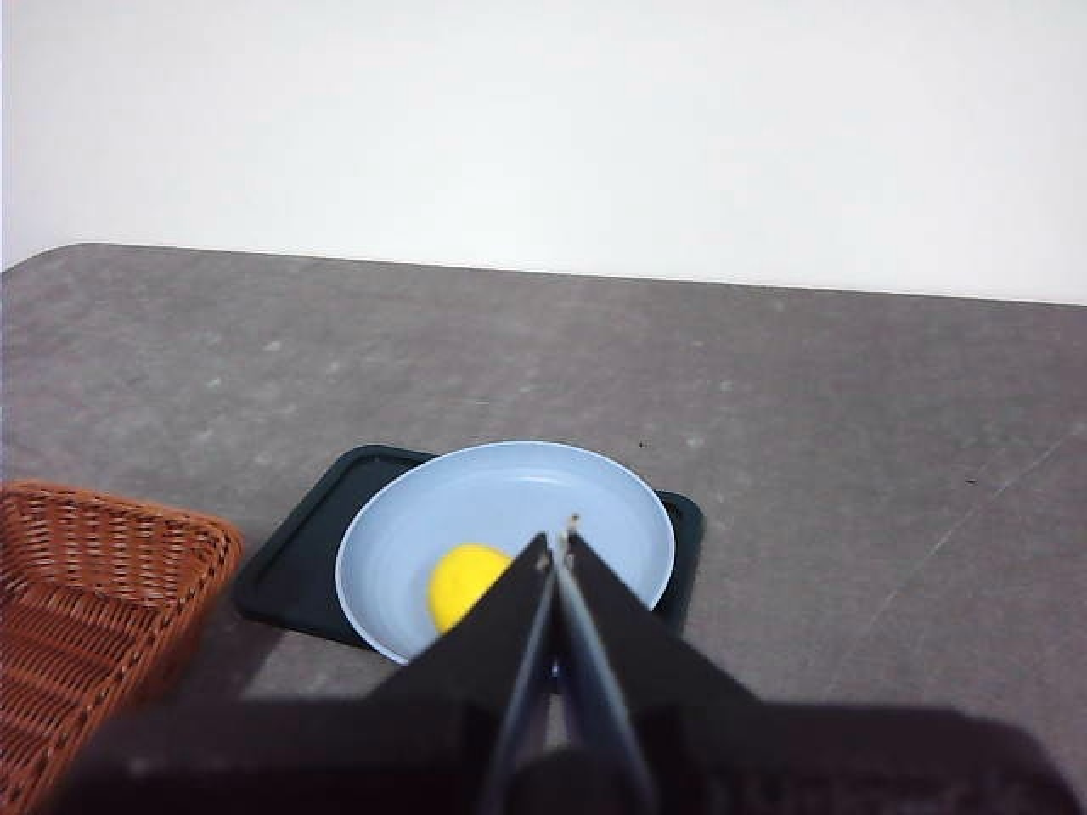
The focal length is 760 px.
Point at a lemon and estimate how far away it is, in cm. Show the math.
Position in the image: (469, 567)
Edges: (431, 610), (488, 547)
Span in the image = √((488 − 431)² + (610 − 547)²) = 85 px
True span ≈ 4.3 cm
Depth = focal length × true span / span in the image = 760 × 4.3 / 85 = 38.4 cm
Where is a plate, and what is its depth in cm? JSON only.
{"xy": [500, 493], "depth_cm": 51.9}
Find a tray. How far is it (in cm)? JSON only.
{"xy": [284, 586], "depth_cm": 47.3}
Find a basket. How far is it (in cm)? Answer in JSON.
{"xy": [111, 581], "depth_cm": 46.4}
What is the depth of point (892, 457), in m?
0.554
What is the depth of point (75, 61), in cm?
84.5
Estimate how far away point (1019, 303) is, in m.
0.735
